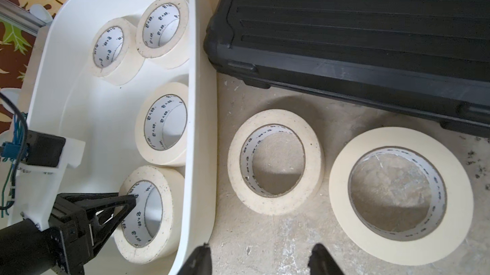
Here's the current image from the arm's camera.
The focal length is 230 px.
> Right or left: which direction should I push the black case at (x=391, y=31) to widen its gap from the photo's centre line?
Right.
> If you were moving the black case at (x=391, y=31) instead, would you move it right or left, as the camera sees it, to put it dead centre?
Left.
